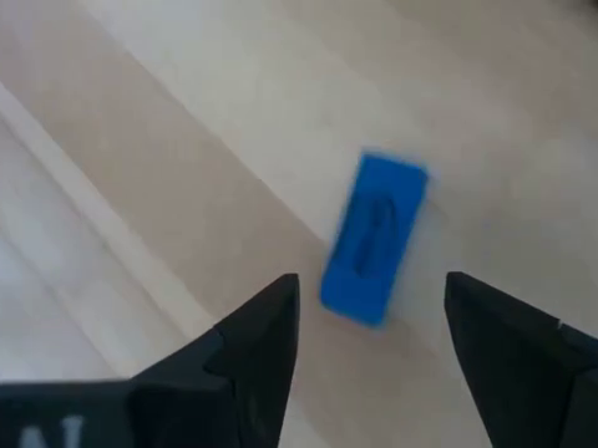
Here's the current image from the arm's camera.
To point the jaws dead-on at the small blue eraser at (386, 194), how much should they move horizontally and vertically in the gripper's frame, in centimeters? Right: 0.3cm / up: 2.3cm
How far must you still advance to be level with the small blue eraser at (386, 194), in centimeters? 1.4cm
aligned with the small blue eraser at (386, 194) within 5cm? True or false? True
